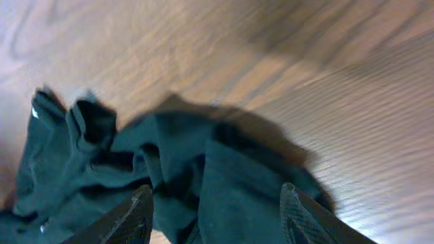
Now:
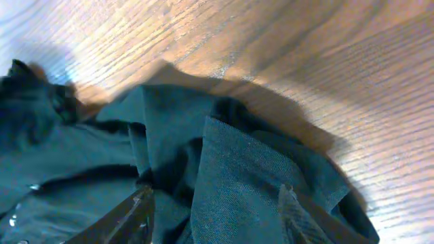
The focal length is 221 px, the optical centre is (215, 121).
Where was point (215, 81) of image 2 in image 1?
[213, 108]
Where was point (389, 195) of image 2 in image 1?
[351, 195]
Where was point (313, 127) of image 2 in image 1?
[291, 143]
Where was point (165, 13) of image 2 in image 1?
[170, 53]
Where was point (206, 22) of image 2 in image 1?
[204, 61]
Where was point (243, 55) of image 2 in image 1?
[235, 87]
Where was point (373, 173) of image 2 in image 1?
[338, 178]
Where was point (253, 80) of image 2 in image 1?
[243, 107]
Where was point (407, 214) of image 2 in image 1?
[365, 210]
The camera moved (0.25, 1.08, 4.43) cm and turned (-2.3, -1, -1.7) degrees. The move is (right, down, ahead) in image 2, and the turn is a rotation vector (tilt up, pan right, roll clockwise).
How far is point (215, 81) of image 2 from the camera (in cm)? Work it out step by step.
Match in image 1: (213, 108)
Lens distortion: small
Corrected for the turn = (213, 108) rotated by (2.3, 1, 1.7) degrees = (217, 99)
Parallax in y = 99 − 81 = 18 px
Pixels from centre = 99 − 121 = -22 px
Depth = (focal length × move down − pixels from centre × move ahead) / parallax = (221 × 1.08 − (-22) × 4.43) / 18 = (238.68 − (-97.46)) / 18 = 336.14 / 18 = 18.7 cm
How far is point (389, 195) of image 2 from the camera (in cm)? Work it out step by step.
Match in image 1: (351, 195)
Lens distortion: small
Corrected for the turn = (351, 195) rotated by (2.3, 1, 1.7) degrees = (352, 190)
Parallax in x = 352 − 389 = -37 px
Pixels from centre = 352 − 215 = 137 px
Depth = (focal length × move right − pixels from centre × move ahead) / parallax = (221 × 0.25 − 137 × 4.43) / (-37) = (55.25 − 606.91) / (-37) = -551.66 / (-37) = 14.9 cm
